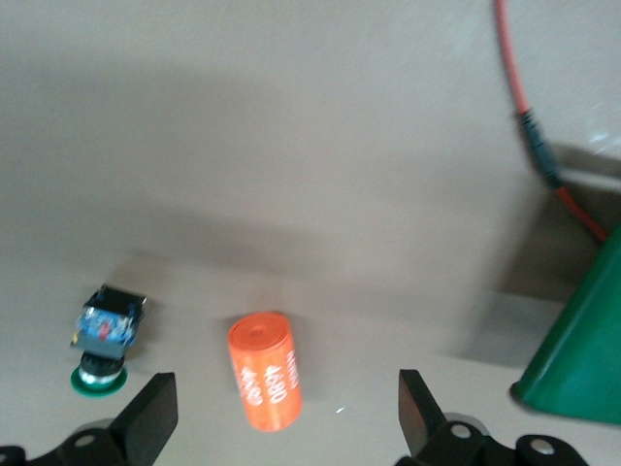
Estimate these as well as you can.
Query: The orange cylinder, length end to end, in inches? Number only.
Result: 3.7
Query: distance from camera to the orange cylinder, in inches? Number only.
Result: 10.5
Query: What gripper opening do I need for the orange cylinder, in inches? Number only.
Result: 1.8
